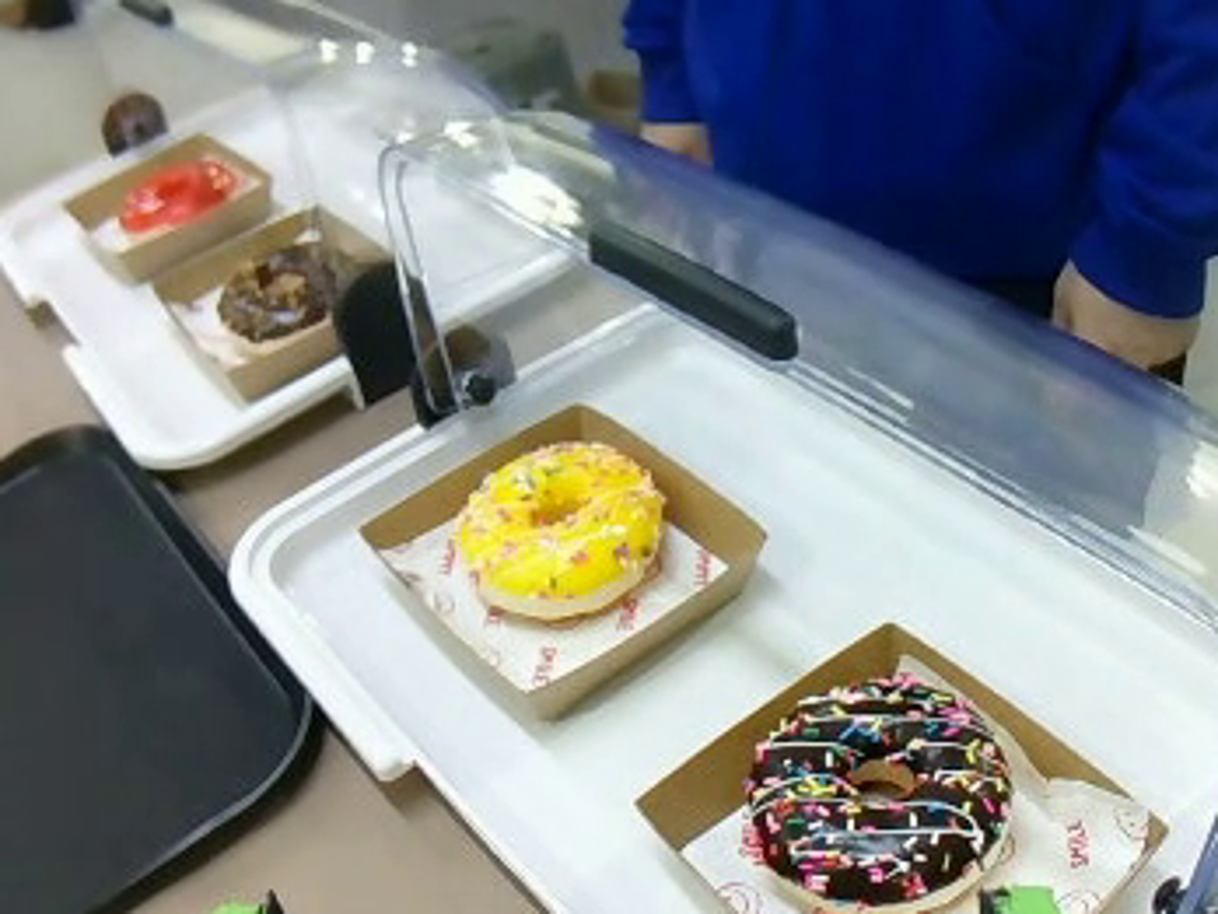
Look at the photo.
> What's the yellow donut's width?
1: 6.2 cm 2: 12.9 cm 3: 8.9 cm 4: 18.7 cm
3
